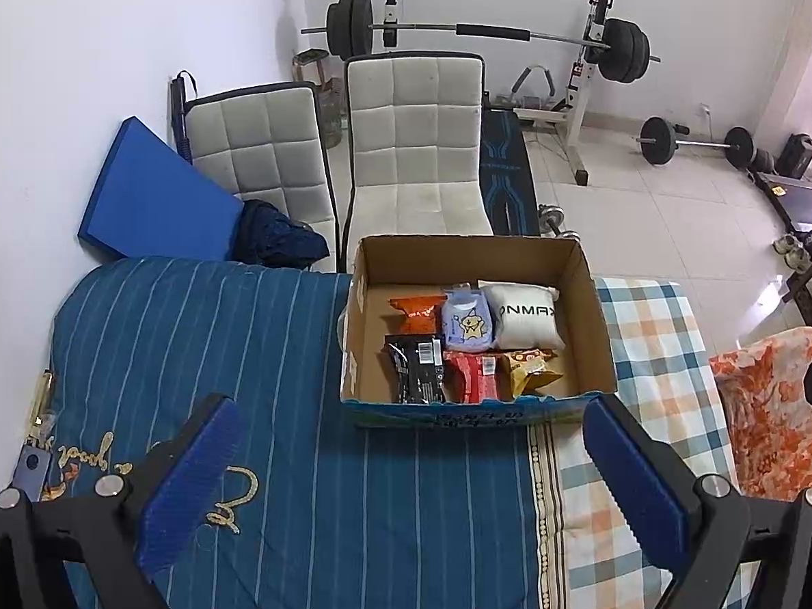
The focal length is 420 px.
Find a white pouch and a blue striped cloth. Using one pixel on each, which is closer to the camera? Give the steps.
White pouch: at (522, 309), depth ≈ 58.6 cm
Blue striped cloth: at (355, 560), depth ≈ 43.0 cm
Comparison: 43.0 < 58.6
Answer: blue striped cloth
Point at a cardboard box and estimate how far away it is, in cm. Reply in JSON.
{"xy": [393, 266], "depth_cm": 65.6}
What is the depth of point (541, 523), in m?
0.455
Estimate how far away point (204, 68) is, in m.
1.062
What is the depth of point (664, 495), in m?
0.067
